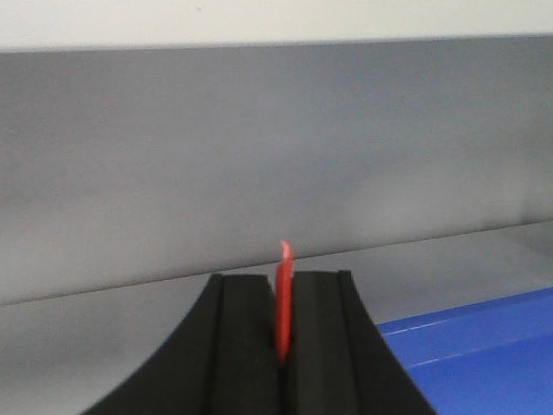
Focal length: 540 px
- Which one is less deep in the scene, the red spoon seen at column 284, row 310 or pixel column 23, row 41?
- The red spoon seen at column 284, row 310.
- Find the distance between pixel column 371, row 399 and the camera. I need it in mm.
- 78 mm.
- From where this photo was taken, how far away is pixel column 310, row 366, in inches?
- 3.4 in.
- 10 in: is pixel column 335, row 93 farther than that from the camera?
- Yes.
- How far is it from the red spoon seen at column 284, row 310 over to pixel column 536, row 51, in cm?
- 66.8 cm.
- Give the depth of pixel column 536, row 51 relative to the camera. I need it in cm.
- 64.9 cm.
